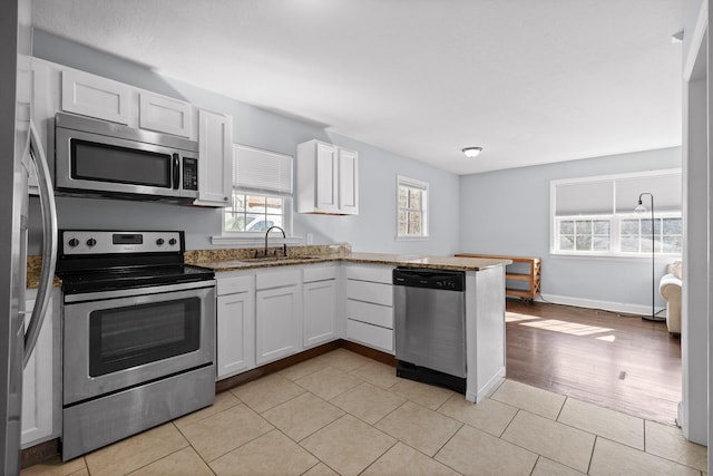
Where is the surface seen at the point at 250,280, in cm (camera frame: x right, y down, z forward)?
(-84, 34, 271)

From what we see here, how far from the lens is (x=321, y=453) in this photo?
187 centimetres

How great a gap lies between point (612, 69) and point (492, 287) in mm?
1977

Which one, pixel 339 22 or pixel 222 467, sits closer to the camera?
pixel 222 467

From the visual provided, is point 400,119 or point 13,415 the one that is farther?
point 400,119

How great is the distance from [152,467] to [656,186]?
22.3 feet

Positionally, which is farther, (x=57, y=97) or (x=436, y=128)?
(x=436, y=128)

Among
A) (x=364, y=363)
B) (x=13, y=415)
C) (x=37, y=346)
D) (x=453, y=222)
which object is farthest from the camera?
(x=453, y=222)

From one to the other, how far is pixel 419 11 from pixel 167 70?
6.60ft

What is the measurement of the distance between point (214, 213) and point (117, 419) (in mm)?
1720

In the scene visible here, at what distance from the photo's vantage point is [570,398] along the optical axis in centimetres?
248

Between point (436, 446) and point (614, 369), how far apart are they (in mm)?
2148

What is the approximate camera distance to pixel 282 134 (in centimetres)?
371

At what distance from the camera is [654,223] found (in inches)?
203

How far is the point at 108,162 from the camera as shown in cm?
222

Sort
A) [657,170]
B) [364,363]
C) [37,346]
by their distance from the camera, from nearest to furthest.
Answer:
[37,346] → [364,363] → [657,170]

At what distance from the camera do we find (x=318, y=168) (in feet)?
12.0

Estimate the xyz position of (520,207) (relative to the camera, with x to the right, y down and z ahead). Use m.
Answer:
(3.06, -0.56, 6.35)

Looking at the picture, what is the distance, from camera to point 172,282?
86.0 inches

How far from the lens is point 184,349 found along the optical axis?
2242 mm

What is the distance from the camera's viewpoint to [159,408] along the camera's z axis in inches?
83.5

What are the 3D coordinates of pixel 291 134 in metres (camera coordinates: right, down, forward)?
(-0.73, -1.15, 3.80)

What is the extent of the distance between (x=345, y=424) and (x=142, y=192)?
2.06 m
